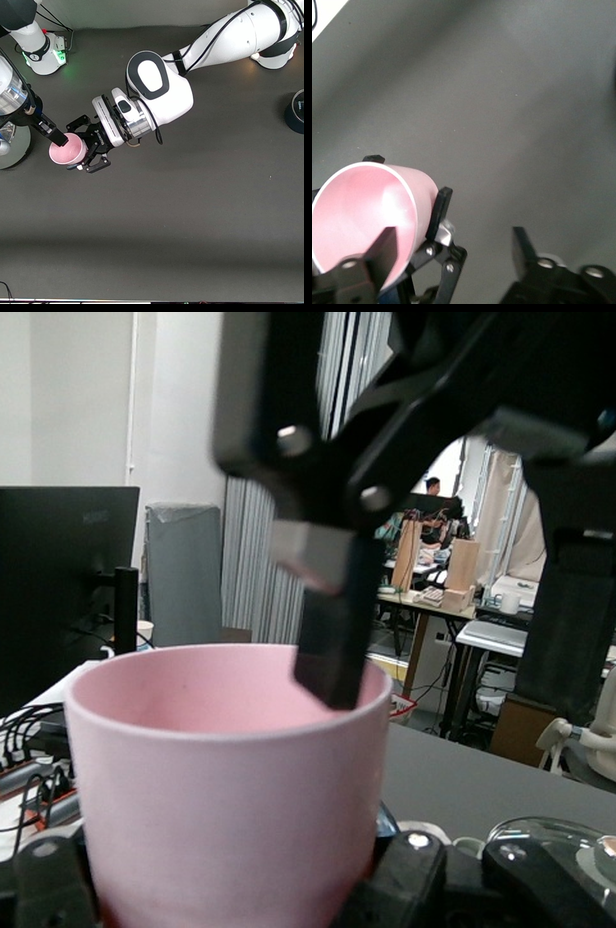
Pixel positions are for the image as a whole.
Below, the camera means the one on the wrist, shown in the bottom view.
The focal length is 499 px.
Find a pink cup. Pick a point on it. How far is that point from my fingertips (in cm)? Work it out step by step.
Where the fingertips would meet: at (248, 813), depth ≈ 16.4 cm
Pink cup: at (228, 788), depth ≈ 7.9 cm
Ahead = object depth - fingertip depth = 7.9 - 16.4 = -8.5 cm
Right of the fingertips ≈ 0.2 cm
Down from the fingertips ≈ -3.6 cm
Straight-line distance = sqrt(ahead^2 + right^2 + down^2) = sqrt((-8.5)^2 + 0.2^2 + (-3.6)^2) = 9.2 cm
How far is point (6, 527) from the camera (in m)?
0.613
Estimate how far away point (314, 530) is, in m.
0.110
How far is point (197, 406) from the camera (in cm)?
226.2
